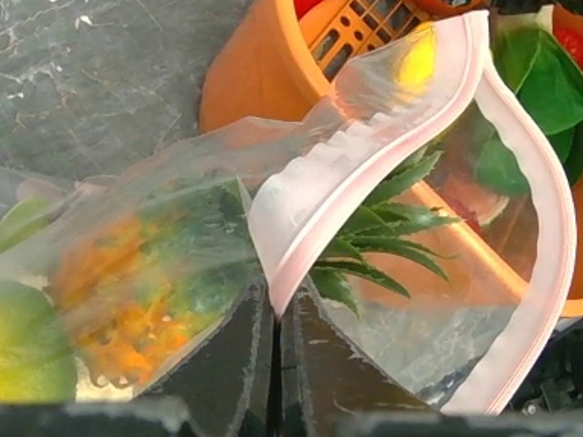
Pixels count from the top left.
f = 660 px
Q1. Next: the spot at pixel (367, 389) or the spot at pixel (286, 64), which is closer to the camera? Format: JSON
A1. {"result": "spot at pixel (367, 389)"}

Q2. In this image, which is closer: the spot at pixel (443, 47) or the spot at pixel (296, 401)? Format: JSON
A2. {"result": "spot at pixel (296, 401)"}

Q3. how far behind the spot at pixel (264, 93), depth-wise, is the spot at pixel (130, 111), in mm? Format: JSON
A3. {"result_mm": 90}

